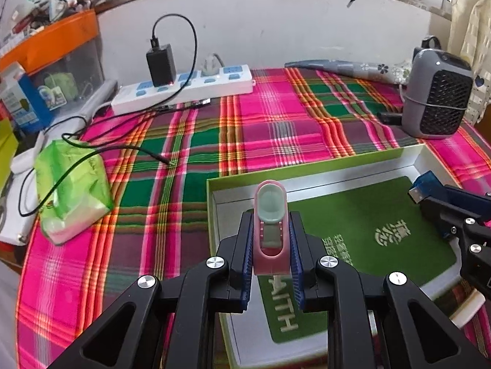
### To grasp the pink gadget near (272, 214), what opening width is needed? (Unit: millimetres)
~17 mm.

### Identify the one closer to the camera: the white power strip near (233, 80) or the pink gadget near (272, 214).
The pink gadget.

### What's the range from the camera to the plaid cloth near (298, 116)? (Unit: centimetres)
~31.3 cm.

